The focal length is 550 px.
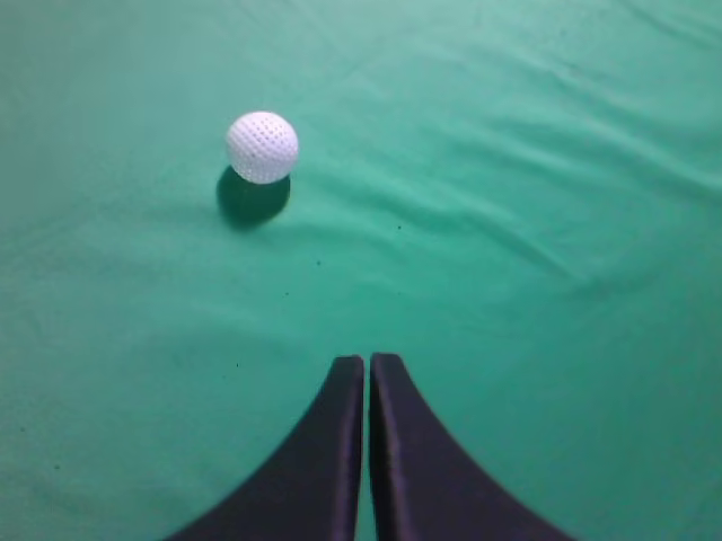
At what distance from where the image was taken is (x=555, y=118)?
36.6 centimetres

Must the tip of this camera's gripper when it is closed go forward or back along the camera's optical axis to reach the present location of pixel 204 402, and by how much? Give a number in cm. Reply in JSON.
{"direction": "forward", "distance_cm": 15.2}

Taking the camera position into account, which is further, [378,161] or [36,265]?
[378,161]

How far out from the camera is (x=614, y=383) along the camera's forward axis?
0.991 feet

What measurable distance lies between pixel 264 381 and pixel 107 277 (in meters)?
0.098

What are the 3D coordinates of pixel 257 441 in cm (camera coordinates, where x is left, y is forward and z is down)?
(5.0, 26.9, 9.2)

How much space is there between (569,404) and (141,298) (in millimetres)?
230

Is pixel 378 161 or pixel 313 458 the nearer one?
pixel 313 458

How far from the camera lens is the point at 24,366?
0.269 metres

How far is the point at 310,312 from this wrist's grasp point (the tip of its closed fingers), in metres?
0.178

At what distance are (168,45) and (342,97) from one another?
0.114 m

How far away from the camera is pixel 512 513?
0.066m

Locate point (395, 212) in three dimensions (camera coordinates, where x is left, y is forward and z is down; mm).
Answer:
(-20, 326, -23)

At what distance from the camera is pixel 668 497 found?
28.2 centimetres

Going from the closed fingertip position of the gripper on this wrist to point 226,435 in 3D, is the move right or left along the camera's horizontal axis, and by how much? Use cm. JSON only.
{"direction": "left", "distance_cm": 6.7}

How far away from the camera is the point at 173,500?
0.256m

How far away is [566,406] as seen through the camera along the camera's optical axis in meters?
0.294

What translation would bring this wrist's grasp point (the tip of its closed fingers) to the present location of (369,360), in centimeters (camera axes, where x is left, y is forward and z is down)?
(-0.2, 15.3, 2.2)

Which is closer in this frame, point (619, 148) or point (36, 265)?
point (36, 265)

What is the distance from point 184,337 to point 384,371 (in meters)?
0.201

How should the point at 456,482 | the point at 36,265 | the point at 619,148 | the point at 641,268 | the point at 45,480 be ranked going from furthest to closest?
1. the point at 619,148
2. the point at 641,268
3. the point at 36,265
4. the point at 45,480
5. the point at 456,482

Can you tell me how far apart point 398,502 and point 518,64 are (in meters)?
0.365

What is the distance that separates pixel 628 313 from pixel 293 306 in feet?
0.623

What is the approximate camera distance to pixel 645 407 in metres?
0.299

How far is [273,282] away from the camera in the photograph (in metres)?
0.300

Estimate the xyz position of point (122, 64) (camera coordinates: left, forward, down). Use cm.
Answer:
(14.6, 34.2, -11.5)

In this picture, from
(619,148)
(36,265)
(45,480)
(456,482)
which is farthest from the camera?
(619,148)
